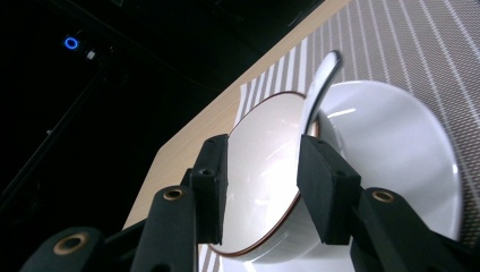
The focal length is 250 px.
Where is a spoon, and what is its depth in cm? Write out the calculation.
Position in the image: (331, 65)
Edges: (300, 127), (336, 51)
Span in the image = sqrt((336 - 300)^2 + (127 - 51)^2) = 84 px
True span: about 3.7 cm
Distance from the camera = focal length * true span / span in the image = 250 * 3.7 / 84 = 11.0 cm
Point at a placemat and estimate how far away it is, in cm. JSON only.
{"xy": [406, 42], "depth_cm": 20.4}
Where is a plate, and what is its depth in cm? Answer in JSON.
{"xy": [387, 135], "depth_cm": 16.4}
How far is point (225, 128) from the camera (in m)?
0.431
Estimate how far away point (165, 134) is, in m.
1.530
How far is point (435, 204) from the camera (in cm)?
12.3
